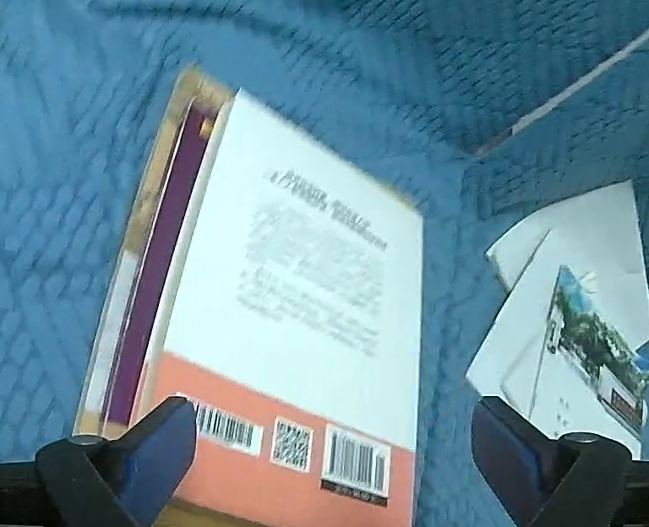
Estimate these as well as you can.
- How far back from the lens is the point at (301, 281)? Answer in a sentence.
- The camera sees the point at (301, 281) at a depth of 32.0 cm.
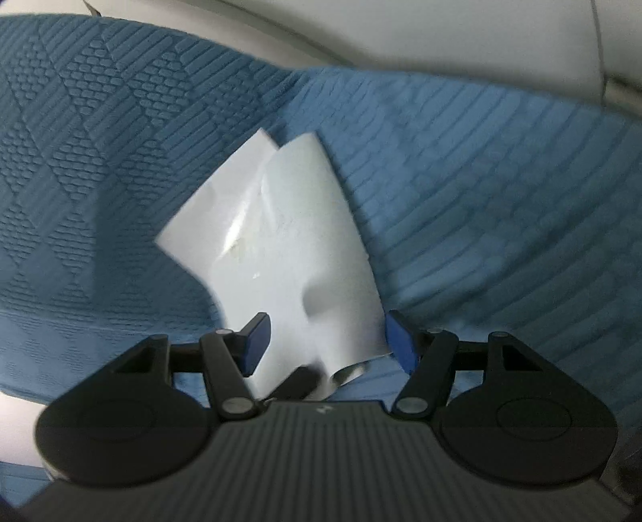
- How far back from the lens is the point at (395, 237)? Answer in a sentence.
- The camera sees the point at (395, 237) at a depth of 16.5 cm.
